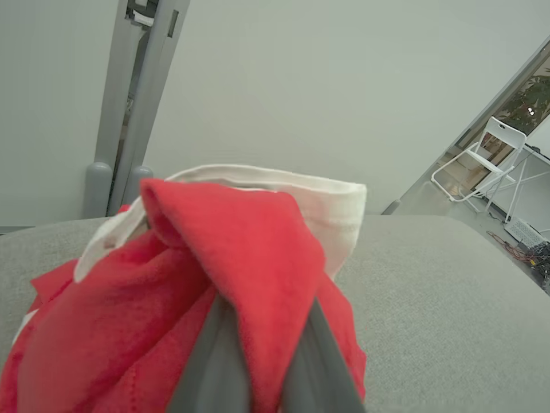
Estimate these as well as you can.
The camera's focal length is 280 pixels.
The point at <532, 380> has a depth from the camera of 37 cm.
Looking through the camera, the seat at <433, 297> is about 40 cm away.
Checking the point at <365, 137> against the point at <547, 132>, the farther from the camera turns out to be the point at <547, 132>.
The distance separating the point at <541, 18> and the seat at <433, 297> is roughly 85 cm.
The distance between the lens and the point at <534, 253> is 232 cm.
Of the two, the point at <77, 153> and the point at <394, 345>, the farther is the point at <77, 153>.
